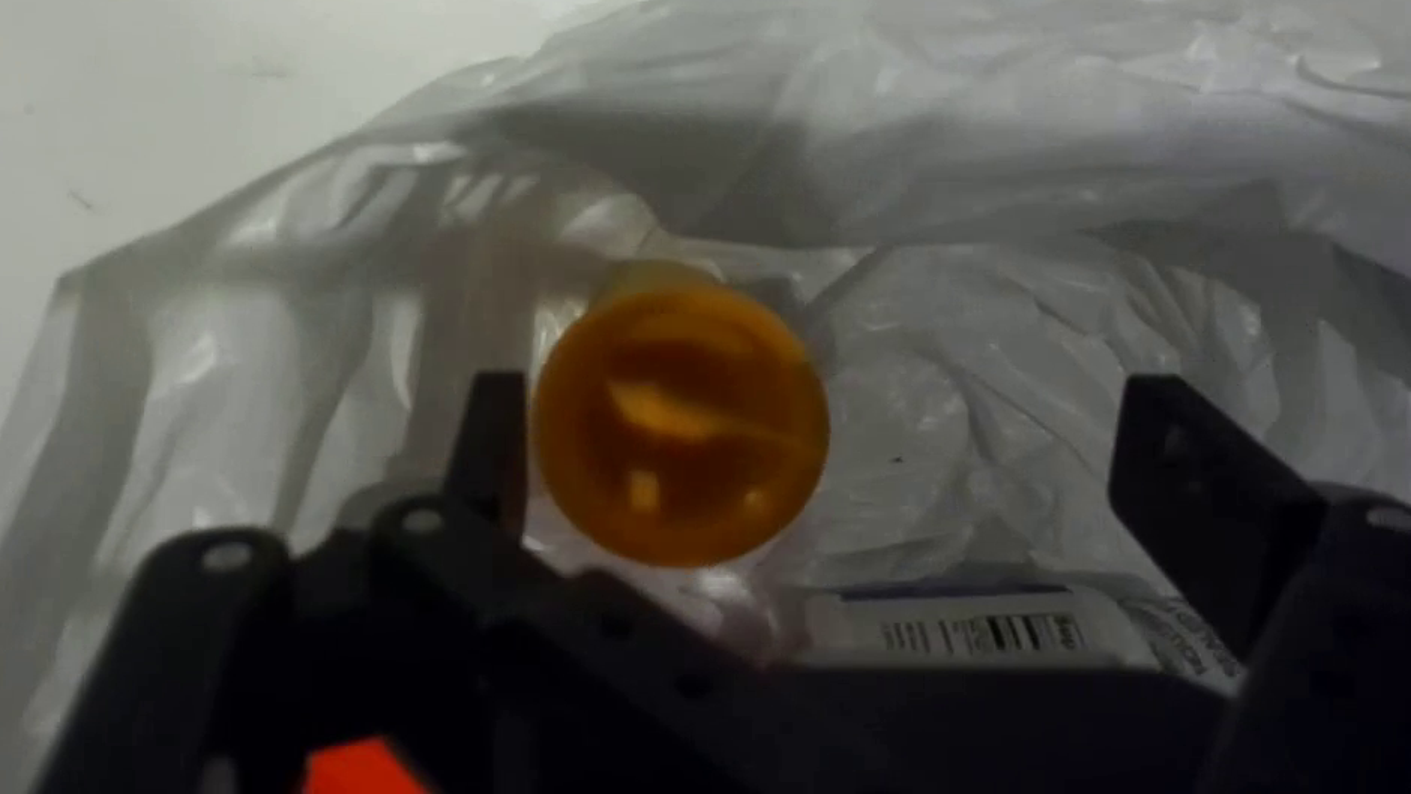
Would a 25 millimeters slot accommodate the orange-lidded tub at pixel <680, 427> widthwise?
nope
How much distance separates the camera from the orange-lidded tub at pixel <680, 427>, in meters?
Roughly 0.188 meters.
